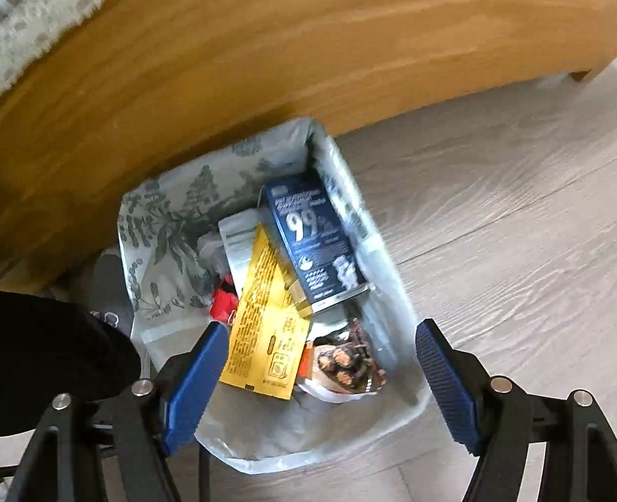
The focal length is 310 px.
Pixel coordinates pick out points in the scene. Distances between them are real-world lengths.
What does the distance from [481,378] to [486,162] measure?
0.457m

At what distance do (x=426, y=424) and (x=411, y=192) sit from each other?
35.2 cm

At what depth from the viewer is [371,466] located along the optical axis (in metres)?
0.386

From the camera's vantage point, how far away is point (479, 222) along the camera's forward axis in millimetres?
409

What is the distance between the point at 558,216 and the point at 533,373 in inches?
10.47

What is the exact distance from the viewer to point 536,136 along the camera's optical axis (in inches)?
16.53

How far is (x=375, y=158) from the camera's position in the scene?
44.1 cm

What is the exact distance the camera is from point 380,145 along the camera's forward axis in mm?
445

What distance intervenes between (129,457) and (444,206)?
0.456m

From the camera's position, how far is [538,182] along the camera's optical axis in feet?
1.336

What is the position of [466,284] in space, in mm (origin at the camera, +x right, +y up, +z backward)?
(225, -50, -395)

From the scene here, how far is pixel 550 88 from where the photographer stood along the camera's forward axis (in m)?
0.432

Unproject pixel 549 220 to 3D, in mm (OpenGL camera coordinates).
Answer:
(400, 48, -393)

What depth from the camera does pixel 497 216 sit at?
0.407 metres

